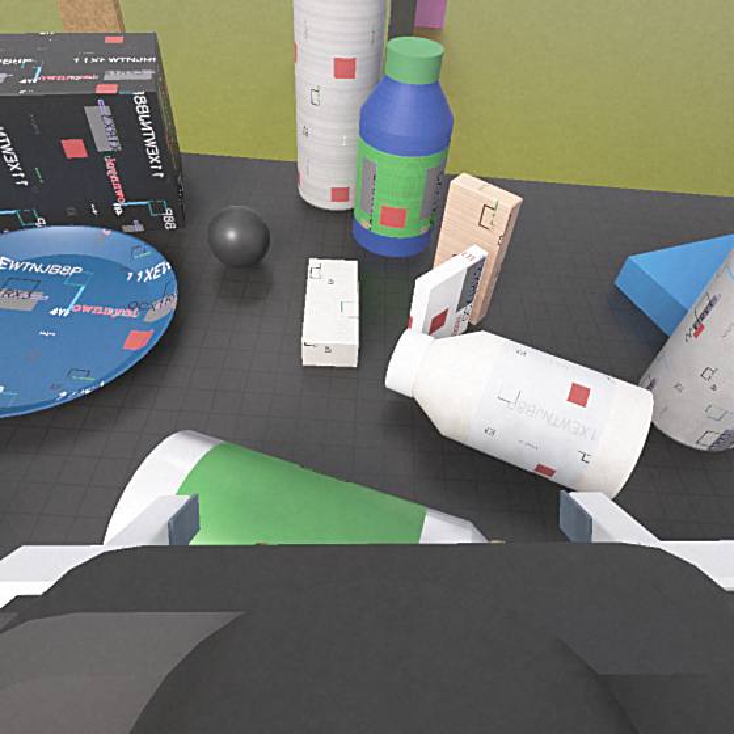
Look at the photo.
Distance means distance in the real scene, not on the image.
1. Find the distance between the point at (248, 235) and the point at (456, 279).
5 inches.
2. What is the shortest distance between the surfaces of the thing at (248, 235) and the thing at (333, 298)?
1 inch.
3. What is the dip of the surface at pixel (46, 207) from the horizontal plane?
90°.
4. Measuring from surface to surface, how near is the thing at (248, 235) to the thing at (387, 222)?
2 inches.
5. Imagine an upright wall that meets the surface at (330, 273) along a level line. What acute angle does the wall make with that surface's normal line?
0°.
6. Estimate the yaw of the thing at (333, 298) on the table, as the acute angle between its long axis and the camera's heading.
5°.
